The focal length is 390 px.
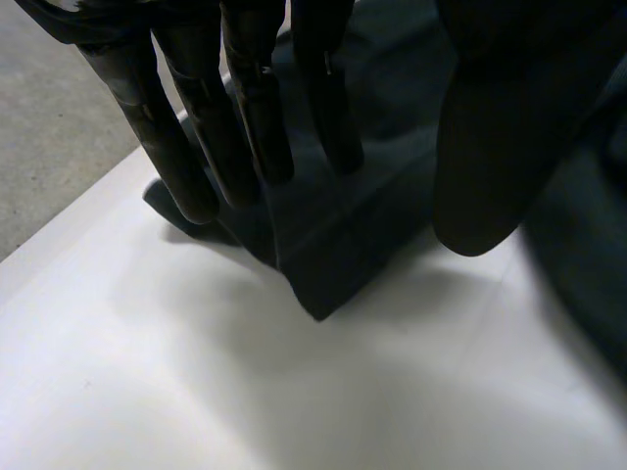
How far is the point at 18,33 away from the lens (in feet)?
1.468

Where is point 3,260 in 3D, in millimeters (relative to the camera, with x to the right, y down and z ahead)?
(-375, 27, 460)

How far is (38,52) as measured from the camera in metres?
0.463

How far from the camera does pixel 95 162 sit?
0.522 m

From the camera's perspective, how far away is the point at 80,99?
0.499m

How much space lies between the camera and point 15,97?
454 mm

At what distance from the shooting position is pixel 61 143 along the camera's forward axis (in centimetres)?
49.2

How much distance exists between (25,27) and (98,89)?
0.093 m

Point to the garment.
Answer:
[333, 255]

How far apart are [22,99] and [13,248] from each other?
181 mm

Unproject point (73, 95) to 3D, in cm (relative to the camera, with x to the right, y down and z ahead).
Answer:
(-31.1, -18.5, 49.3)

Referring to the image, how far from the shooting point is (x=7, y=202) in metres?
0.464

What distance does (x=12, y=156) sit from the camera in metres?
0.460
